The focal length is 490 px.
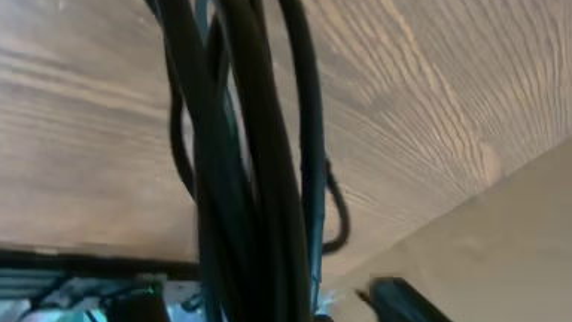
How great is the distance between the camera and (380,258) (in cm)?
96.9

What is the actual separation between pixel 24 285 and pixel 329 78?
0.33 meters

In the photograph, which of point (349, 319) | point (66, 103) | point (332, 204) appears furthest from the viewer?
point (349, 319)

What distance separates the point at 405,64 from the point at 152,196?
0.829ft

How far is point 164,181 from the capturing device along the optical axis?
42.3 cm

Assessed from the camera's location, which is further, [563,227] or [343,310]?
[343,310]

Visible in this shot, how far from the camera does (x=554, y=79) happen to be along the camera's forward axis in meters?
0.58

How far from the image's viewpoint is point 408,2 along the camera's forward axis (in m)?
0.35

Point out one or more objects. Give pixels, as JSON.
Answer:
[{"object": "cables", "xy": [248, 120]}]

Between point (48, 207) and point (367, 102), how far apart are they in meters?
0.29

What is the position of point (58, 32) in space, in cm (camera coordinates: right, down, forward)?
(-12.0, -6.8, 26.0)

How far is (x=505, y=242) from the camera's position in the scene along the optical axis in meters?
0.86

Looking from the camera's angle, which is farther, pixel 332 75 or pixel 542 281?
pixel 542 281

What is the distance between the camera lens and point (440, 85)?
1.572 ft

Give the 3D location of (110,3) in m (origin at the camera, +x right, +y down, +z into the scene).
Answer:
(-0.092, -0.083, 0.258)

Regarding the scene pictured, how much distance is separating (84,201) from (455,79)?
0.36 meters

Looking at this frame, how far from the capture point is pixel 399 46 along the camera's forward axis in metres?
0.40

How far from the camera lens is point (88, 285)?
47.6 centimetres
